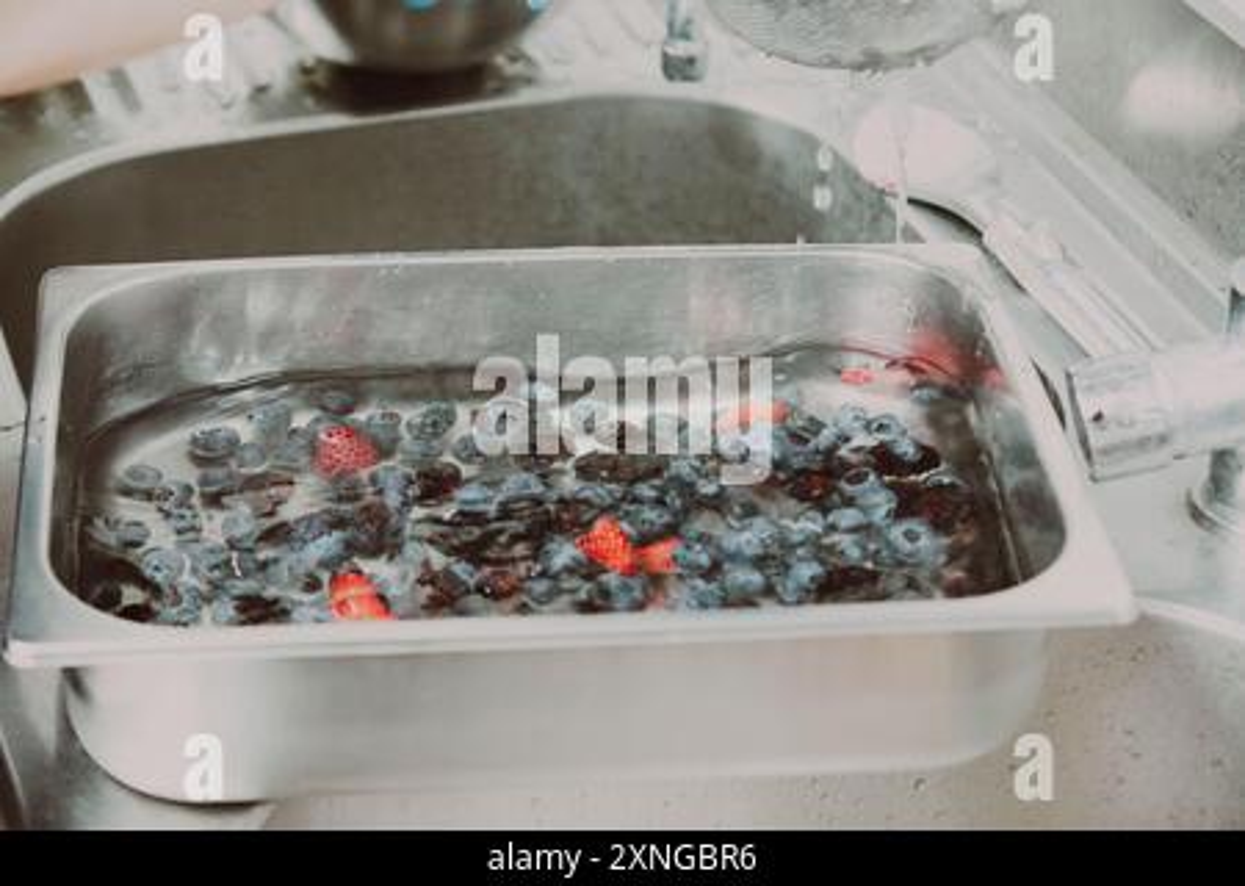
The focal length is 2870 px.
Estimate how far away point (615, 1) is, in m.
1.270
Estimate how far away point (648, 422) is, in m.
1.003
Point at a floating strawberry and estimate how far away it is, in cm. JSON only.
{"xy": [753, 413], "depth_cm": 100.5}
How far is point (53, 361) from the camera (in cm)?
92.9
